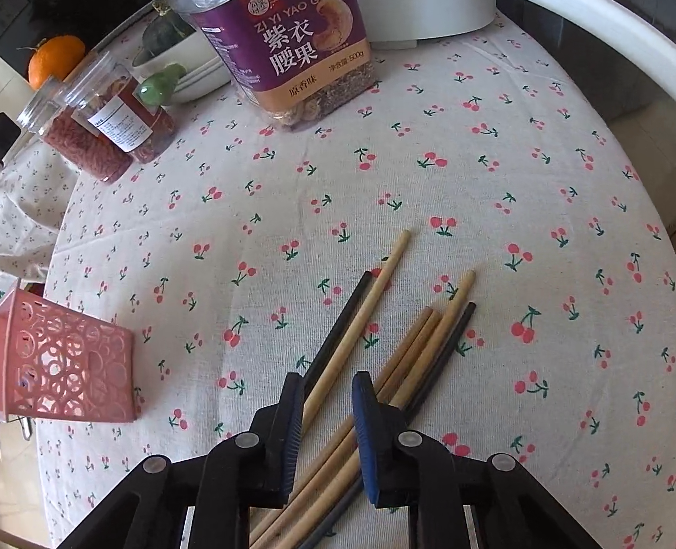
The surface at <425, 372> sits 0.127m from the camera.
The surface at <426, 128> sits 0.178m from the camera.
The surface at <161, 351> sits 0.170m from the camera.
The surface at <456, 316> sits 0.132m from the camera.
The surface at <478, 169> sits 0.159m from the camera.
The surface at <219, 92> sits 0.258m from the camera.
